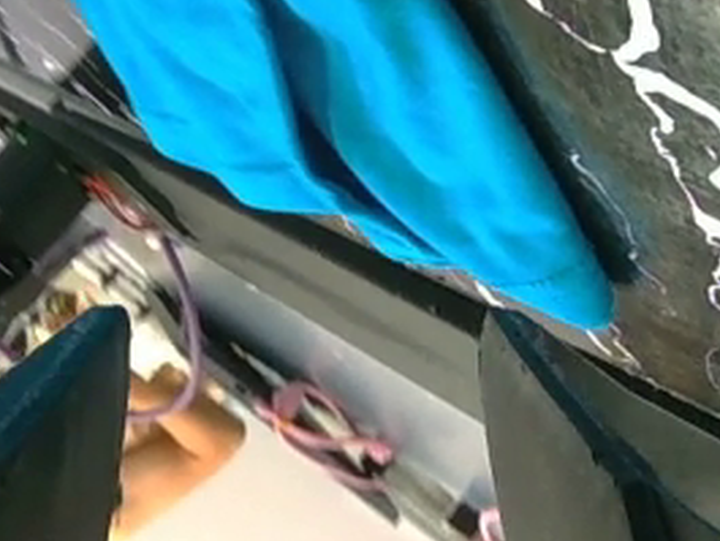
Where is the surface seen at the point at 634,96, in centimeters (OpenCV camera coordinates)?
(4.2, -2.7, 16.4)

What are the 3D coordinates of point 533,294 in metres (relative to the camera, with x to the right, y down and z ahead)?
(0.038, 0.005, 0.235)

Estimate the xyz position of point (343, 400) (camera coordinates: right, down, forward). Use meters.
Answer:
(-0.014, 0.103, 0.867)

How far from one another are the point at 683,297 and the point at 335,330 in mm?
326

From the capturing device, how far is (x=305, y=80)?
0.221m

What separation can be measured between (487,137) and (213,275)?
0.533 meters

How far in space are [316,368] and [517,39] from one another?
2.064 feet

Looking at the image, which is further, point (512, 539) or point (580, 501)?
point (512, 539)

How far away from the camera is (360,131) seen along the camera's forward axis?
218mm

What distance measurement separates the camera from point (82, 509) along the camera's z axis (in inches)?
4.73

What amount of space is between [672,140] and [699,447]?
0.085 m

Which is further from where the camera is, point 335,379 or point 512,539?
point 335,379

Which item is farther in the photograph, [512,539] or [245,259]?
[245,259]

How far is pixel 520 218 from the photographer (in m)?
0.211

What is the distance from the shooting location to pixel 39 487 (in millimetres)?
102

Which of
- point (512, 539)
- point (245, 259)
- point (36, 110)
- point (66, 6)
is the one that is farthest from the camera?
point (36, 110)

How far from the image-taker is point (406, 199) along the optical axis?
228mm

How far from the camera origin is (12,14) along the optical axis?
424 millimetres

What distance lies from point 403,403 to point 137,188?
204mm

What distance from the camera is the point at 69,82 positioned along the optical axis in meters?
0.469

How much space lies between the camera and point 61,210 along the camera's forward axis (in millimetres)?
607

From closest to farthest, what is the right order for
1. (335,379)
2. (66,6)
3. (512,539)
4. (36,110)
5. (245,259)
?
(512,539) → (66,6) → (245,259) → (36,110) → (335,379)

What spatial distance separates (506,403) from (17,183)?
0.505 m
